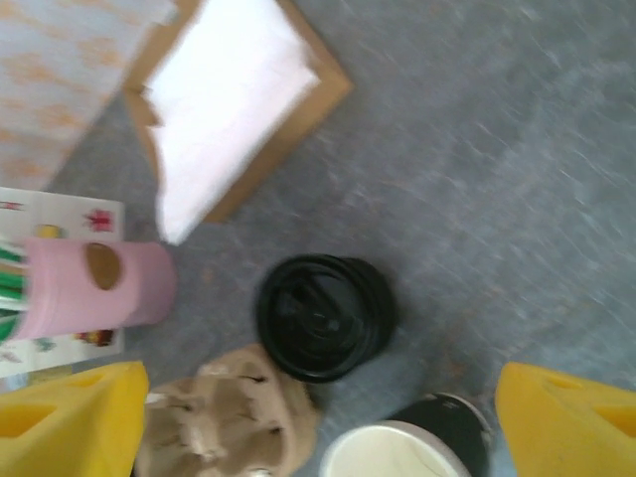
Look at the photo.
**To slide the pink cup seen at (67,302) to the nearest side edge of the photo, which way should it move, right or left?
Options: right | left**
left

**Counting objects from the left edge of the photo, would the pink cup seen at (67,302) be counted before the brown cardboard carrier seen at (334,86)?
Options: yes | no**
yes

